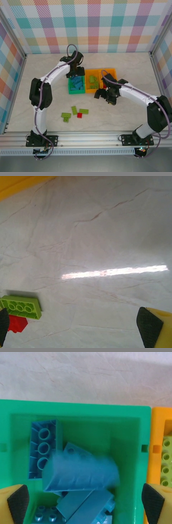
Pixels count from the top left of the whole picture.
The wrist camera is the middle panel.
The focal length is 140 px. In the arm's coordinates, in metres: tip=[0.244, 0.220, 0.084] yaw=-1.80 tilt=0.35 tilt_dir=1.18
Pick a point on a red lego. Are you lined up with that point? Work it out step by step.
Red lego: at (16, 323)
Going straight down, the gripper lands at: (94, 269)
Gap right in the image ≈ -0.116 m
Gap up in the image ≈ -0.108 m
Image right, in the arm's axes = (cos(yaw), sin(yaw)) = (cos(-1.80), sin(-1.80)) = (-0.227, -0.974)
Image up, in the arm's axes = (-sin(yaw), cos(yaw)) = (0.974, -0.227)
Move = gap right × image right + gap up × image up = -0.116 × (-0.227, -0.974) + (-0.108) × (0.974, -0.227) = (-0.079, 0.138) m
Target = tip + move = (0.244, 0.220) + (-0.079, 0.138) = (0.165, 0.358) m
Distance to move = √((-0.079)² + 0.138²) = 0.159 m
Lined up (within 0.02 m)? 0.159 ≥ 0.02, so no
